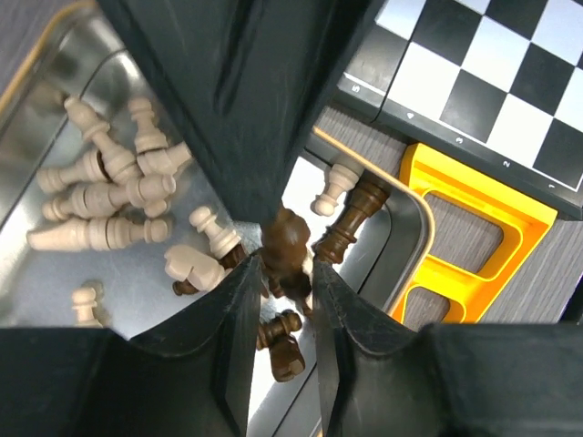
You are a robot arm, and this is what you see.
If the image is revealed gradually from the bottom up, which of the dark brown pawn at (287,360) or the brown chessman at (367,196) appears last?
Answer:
The brown chessman.
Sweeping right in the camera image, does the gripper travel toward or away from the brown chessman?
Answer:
Toward.
